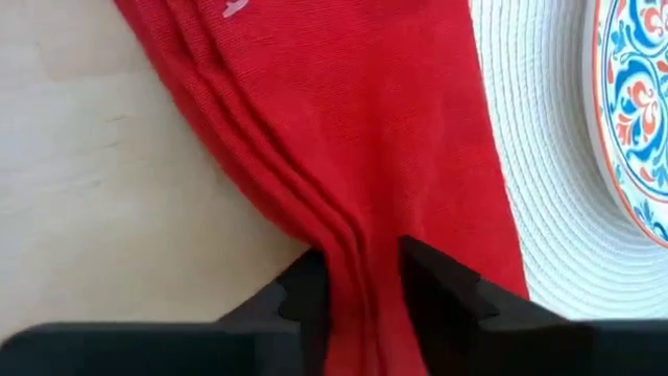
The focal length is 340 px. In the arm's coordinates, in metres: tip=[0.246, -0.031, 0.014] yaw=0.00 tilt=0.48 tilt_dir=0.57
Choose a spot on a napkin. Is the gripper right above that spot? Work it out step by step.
Napkin: at (364, 251)
Where the gripper would land: (367, 249)
Error right in the picture ≈ -0.001 m
Error up in the picture ≈ 0.000 m
Picture right, in the arm's axes = (cos(yaw), sin(yaw)) = (cos(0.00), sin(0.00)) = (1.000, 0.000)
Picture up, in the arm's axes = (-sin(yaw), cos(yaw)) = (0.000, 1.000)
Move = error right × picture right + error up × picture up = -0.001 × (1.000, 0.000) + 0.000 × (0.000, 1.000) = (-0.001, 0.000) m
Target = tip + move = (0.246, -0.031) + (-0.001, 0.000) = (0.245, -0.031) m
Distance to move = √((-0.001)² + 0.000²) = 0.001 m
Lined up (within 0.02 m)? 0.001 < 0.02, so yes
